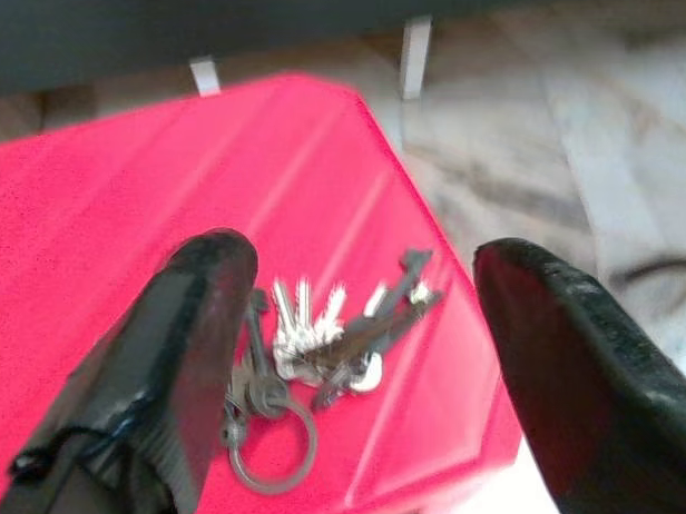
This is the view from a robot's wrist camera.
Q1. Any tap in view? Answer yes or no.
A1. No.

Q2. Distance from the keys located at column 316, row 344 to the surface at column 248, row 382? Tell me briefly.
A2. Roughly 3.3cm.

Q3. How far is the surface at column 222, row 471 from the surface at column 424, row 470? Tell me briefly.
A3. Looks like 8.2cm.

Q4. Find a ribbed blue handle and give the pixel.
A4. I can't see the ribbed blue handle here.

